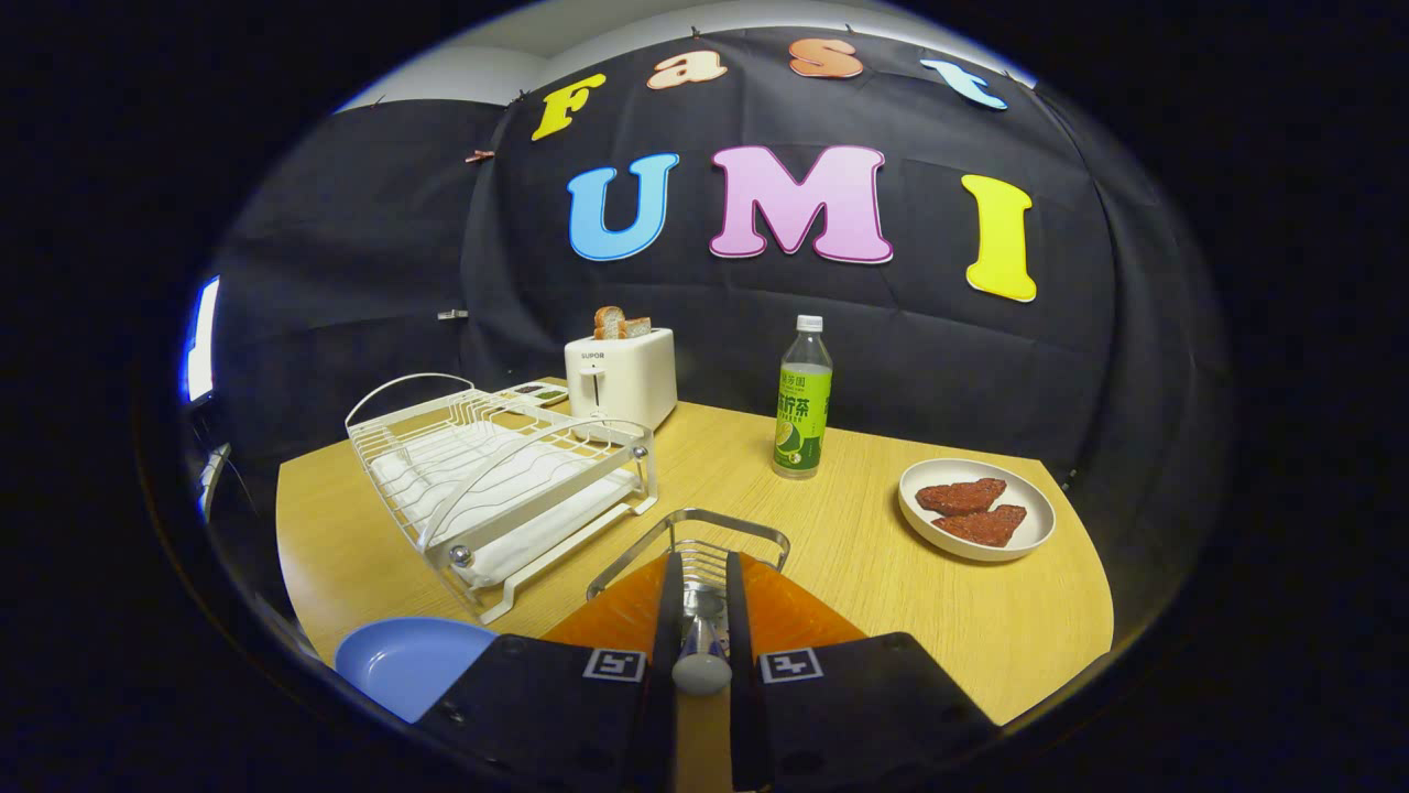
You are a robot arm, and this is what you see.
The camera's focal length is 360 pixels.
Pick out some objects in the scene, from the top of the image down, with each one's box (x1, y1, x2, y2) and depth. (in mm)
pink letter M: [710, 145, 893, 264]; 513 mm
blue letter: [567, 153, 679, 261]; 736 mm
bread slice: [594, 306, 626, 338]; 543 mm
green drink bottle: [773, 315, 832, 479]; 378 mm
white toaster: [565, 328, 677, 431]; 477 mm
white dish rack: [345, 372, 658, 624]; 350 mm
brown meat piece: [916, 478, 1006, 517]; 330 mm
brown meat piece: [932, 504, 1027, 547]; 268 mm

